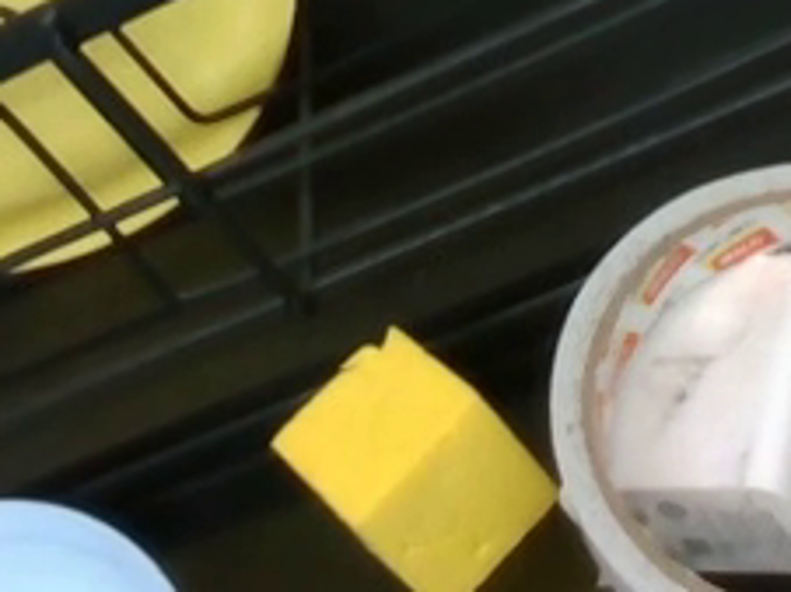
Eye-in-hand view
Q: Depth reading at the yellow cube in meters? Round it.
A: About 0.42 meters.
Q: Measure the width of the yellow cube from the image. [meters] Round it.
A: About 0.05 meters.
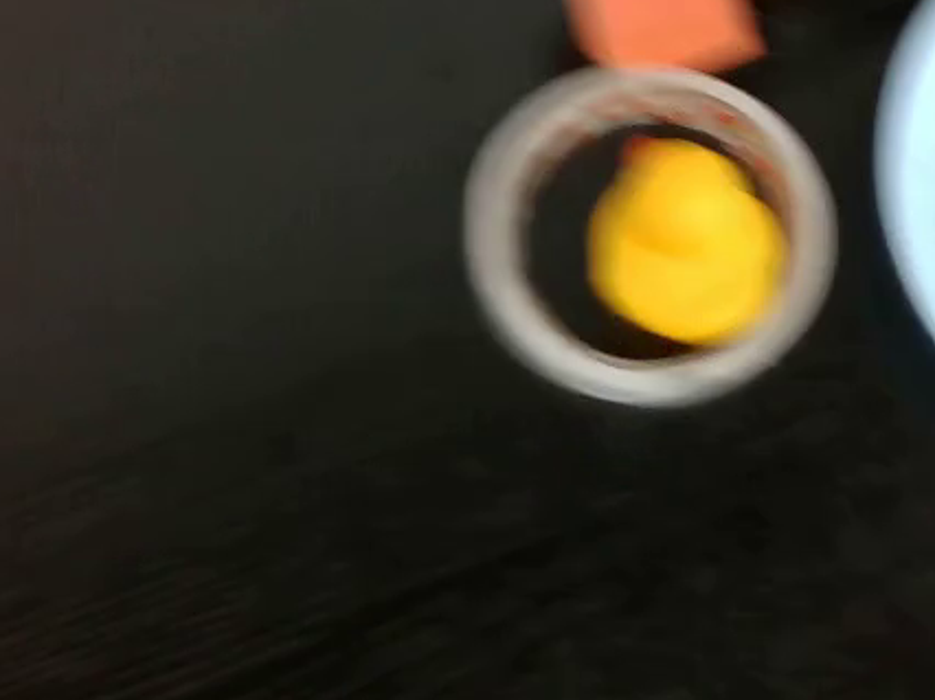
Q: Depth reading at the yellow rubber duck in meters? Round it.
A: About 0.36 meters.
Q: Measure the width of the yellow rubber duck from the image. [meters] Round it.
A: About 0.06 meters.
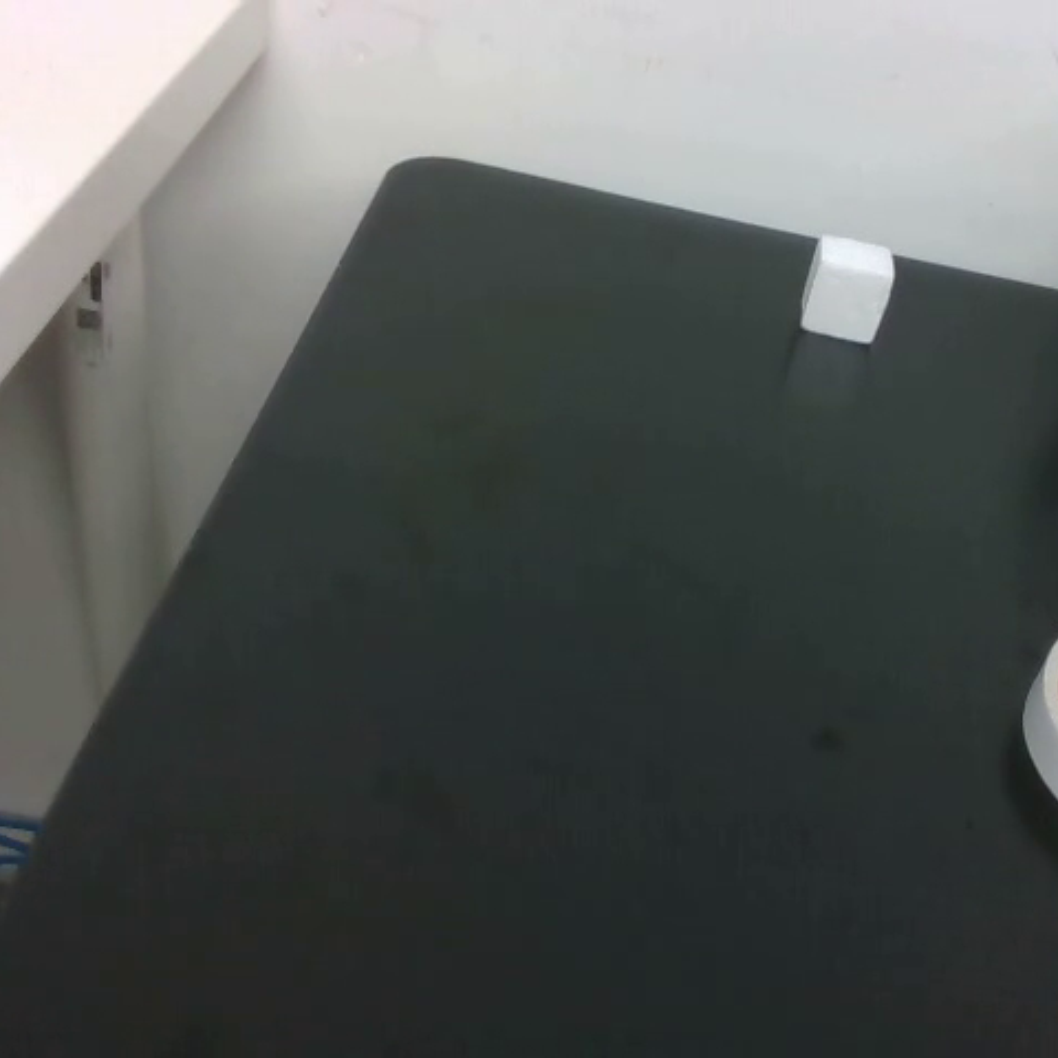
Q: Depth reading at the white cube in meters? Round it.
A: About 0.59 meters.
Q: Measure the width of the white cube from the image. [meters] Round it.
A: About 0.04 meters.
